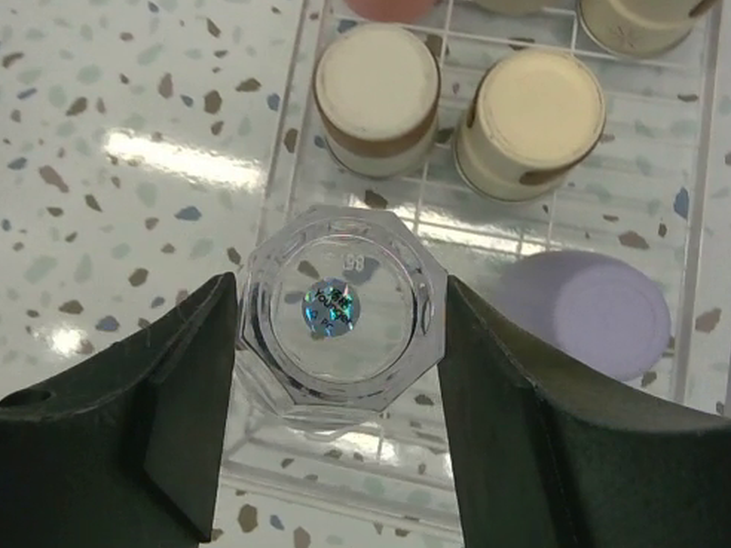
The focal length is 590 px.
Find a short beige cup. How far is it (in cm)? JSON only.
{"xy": [535, 118], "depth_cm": 29.6}
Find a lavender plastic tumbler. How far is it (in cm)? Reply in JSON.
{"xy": [592, 306], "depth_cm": 26.1}
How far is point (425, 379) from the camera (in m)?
0.411
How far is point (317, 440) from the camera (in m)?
0.412
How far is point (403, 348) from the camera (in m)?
0.132
